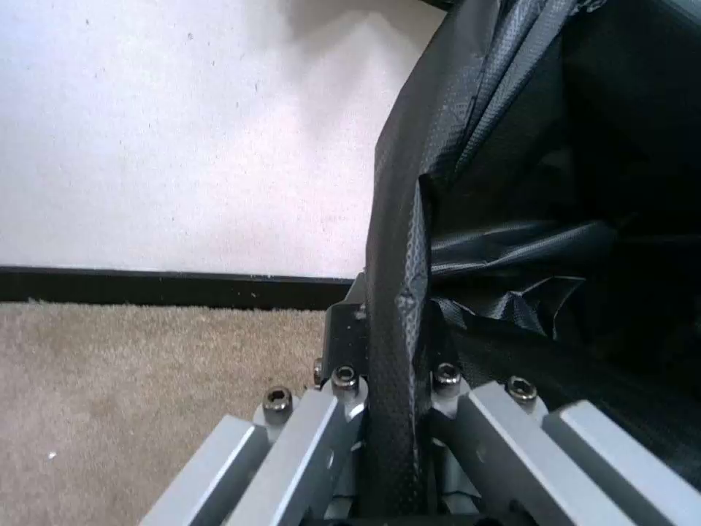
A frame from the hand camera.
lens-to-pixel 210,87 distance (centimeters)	44.1
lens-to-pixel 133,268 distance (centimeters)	55.3
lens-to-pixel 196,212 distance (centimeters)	52.2
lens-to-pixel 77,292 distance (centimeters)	55.9
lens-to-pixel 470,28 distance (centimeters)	11.7
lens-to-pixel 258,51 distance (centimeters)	42.8
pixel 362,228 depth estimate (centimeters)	56.8
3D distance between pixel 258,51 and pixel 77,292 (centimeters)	41.4
